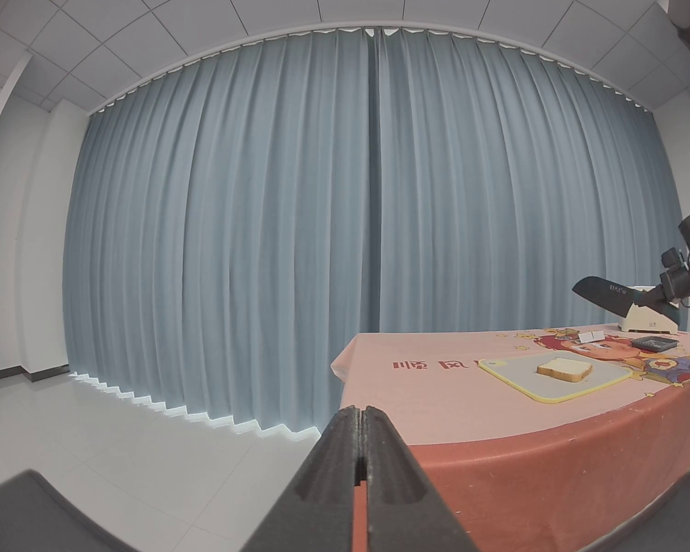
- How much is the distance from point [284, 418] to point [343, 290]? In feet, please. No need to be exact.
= 3
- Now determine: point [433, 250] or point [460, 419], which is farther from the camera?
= point [433, 250]
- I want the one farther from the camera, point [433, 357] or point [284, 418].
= point [284, 418]
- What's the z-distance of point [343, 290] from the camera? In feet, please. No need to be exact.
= 4
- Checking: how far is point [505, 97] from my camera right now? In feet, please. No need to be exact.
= 4
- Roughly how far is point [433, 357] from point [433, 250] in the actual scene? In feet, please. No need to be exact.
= 3
